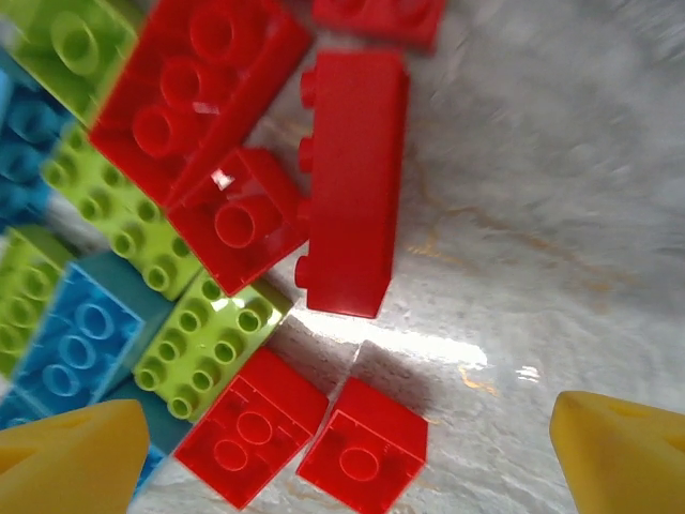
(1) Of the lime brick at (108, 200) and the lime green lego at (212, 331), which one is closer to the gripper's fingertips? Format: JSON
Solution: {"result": "lime green lego"}
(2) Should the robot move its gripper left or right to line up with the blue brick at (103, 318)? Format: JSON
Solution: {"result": "left"}
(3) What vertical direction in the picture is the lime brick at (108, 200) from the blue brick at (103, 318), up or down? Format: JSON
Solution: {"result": "up"}
